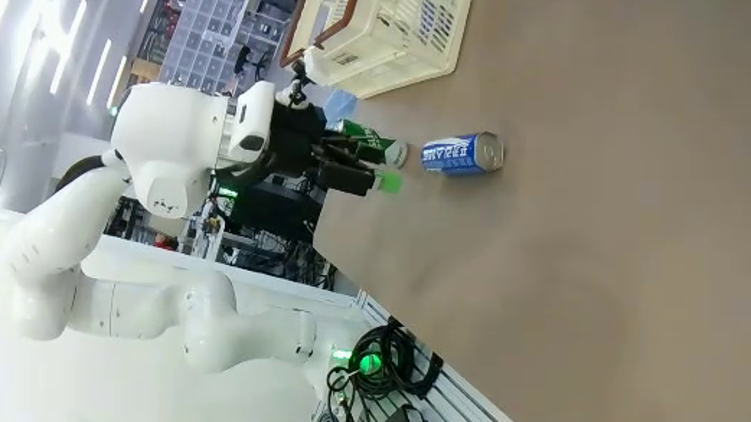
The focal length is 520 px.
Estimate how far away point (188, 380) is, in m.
1.371
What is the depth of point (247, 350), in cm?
100.2
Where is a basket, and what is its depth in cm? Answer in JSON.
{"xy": [388, 2], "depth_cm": 74.2}
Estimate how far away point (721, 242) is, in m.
0.333
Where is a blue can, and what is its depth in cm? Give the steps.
Position in the image: (463, 153)
Endpoints: (459, 136), (464, 175)
Size in pixels = sqrt((464 - 459)^2 + (175 - 136)^2) = 39 px
True size: about 5.5 cm
Depth = focal length * true size / size in pixels = 520 * 5.5 / 39 = 73.3 cm
